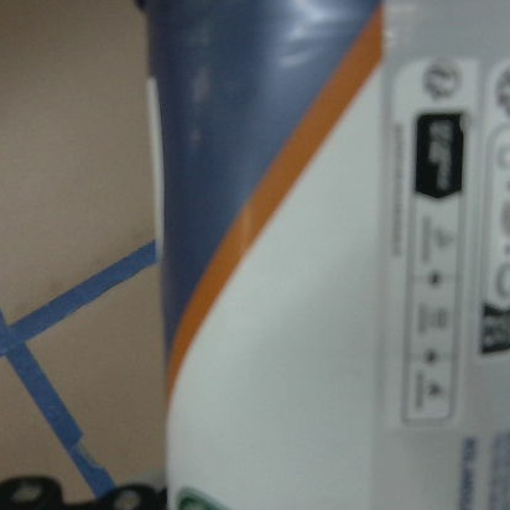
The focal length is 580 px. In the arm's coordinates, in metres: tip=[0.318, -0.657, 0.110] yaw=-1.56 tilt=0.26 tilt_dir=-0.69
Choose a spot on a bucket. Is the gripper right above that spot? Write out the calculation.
Bucket: at (373, 82)
Spot straight below the gripper: (297, 362)
Gap right in the image ≈ -0.017 m, after correcting for the viewing angle (in raw pixels, the point is right of the landing spot)
Gap up in the image ≈ 0.065 m
Image right, in the arm's axes = (cos(yaw), sin(yaw)) = (cos(-1.56), sin(-1.56)) = (0.011, -1.000)
Image up, in the arm's axes = (-sin(yaw), cos(yaw)) = (1.000, 0.011)
Move = gap right × image right + gap up × image up = -0.017 × (0.011, -1.000) + 0.065 × (1.000, 0.011) = (0.065, 0.018) m
New position = tip + move = (0.318, -0.657) + (0.065, 0.018) = (0.383, -0.639) m
Distance to move = √(0.065² + 0.018²) = 0.067 m
Lined up (within 0.02 m)? 0.067 ≥ 0.02, so no
